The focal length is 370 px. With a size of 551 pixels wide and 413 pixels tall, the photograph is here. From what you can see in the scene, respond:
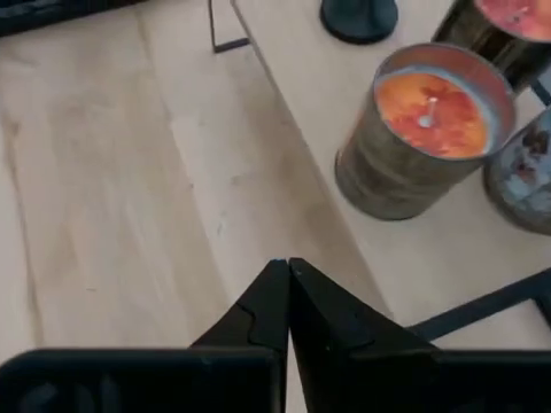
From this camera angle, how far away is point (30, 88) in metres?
0.458

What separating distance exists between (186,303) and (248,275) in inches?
2.78

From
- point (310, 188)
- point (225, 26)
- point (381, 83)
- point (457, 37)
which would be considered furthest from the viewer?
point (225, 26)

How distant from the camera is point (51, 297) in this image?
0.369 m

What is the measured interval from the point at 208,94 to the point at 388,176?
12.72 inches

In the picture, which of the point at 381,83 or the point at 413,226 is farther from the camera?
the point at 413,226

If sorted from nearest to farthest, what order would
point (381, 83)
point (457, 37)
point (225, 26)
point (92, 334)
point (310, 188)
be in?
point (381, 83)
point (457, 37)
point (92, 334)
point (310, 188)
point (225, 26)

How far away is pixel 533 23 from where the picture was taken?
24.0 cm

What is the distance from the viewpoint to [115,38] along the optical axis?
19.54 inches

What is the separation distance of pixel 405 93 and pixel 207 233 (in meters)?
0.264

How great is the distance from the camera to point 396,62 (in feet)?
0.696

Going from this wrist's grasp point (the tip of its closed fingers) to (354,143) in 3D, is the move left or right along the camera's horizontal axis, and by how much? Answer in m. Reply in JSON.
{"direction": "right", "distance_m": 0.046}

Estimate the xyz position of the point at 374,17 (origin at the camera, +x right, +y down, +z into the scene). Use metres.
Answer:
(0.085, -0.162, 0.324)

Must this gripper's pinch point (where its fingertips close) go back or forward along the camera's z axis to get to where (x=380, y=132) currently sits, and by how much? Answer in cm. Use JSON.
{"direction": "forward", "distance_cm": 9.1}

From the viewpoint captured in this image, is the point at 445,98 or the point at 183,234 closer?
the point at 445,98

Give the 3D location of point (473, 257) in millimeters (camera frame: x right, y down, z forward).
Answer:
(136, 35, 264)

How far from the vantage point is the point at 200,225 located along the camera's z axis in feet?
1.346

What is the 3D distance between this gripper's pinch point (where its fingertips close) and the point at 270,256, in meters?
0.297

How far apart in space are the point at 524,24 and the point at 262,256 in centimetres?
28.8

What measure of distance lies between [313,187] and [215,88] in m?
0.184

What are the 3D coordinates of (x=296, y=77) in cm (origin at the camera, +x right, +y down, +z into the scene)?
(1.7, -10.7, 31.1)

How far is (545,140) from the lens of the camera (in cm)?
22.8

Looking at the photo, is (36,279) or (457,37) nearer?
(457,37)

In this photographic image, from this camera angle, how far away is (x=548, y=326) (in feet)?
1.311

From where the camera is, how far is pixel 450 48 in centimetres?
21.1

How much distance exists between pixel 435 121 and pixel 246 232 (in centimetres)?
25.0

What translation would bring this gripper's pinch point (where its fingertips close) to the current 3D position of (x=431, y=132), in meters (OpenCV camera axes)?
(0.079, -0.058, 0.091)
